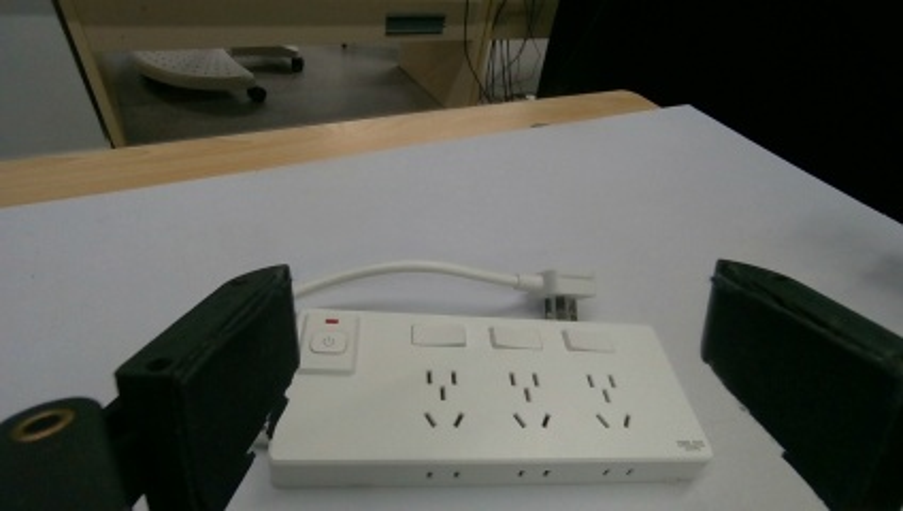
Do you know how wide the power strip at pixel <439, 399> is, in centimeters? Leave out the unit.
8.8

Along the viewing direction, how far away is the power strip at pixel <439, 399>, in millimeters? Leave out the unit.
228

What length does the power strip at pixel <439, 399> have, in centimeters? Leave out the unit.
20.7

